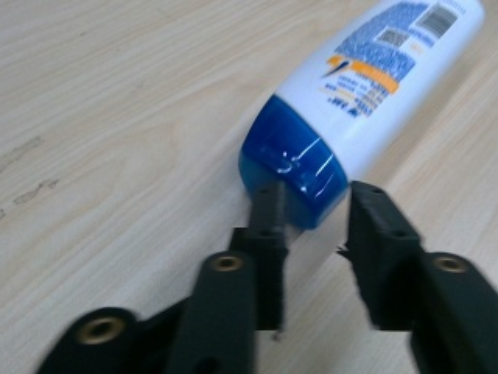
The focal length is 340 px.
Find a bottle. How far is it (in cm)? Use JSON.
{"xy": [335, 114], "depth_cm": 13.7}
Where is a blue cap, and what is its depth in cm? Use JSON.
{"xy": [287, 155], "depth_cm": 13.0}
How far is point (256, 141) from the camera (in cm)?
13.4
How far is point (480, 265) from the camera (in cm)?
14.8
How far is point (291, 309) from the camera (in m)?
0.13
